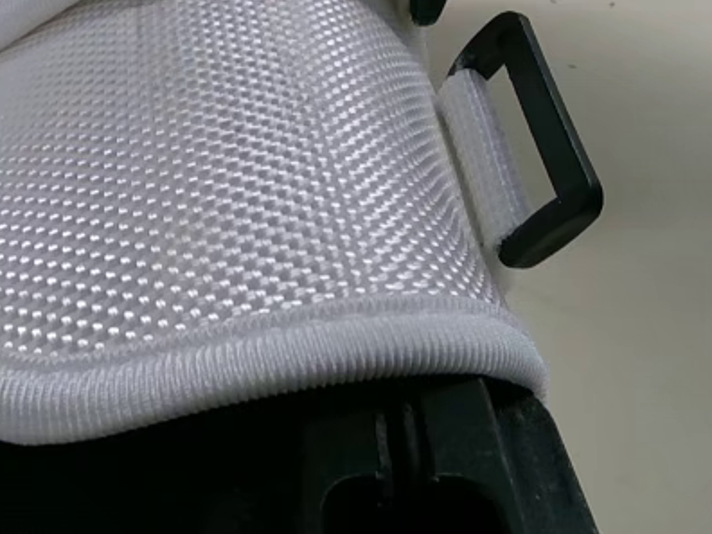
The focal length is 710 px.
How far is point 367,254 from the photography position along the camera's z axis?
0.235 ft

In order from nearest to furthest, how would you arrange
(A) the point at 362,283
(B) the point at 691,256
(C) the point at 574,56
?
(A) the point at 362,283 → (B) the point at 691,256 → (C) the point at 574,56

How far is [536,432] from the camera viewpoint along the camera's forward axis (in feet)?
0.230

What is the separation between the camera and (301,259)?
70 millimetres

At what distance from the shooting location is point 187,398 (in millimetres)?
63

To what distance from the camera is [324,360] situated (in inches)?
2.53

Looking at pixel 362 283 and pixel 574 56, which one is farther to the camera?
pixel 574 56

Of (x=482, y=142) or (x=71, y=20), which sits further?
(x=482, y=142)

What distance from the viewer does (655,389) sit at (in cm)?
12.2

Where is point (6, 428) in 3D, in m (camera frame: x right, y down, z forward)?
(-0.033, 0.015, 0.065)

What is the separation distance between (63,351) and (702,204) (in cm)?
13.2

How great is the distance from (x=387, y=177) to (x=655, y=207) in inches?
3.51

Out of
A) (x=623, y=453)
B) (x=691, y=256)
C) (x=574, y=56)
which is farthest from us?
(x=574, y=56)

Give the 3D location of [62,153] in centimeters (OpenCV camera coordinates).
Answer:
(-3.4, -1.3, 7.9)

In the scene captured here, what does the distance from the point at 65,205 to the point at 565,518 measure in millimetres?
59

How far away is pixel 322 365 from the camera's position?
2.53 inches

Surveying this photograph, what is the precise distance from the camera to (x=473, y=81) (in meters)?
0.126

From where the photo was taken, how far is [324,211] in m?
0.074

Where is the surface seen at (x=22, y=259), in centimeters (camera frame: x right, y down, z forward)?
(-3.6, -0.1, 7.4)

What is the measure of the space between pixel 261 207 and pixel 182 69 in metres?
0.023

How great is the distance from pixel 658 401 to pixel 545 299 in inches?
0.98

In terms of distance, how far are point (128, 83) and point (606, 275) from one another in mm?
95

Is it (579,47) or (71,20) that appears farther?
(579,47)
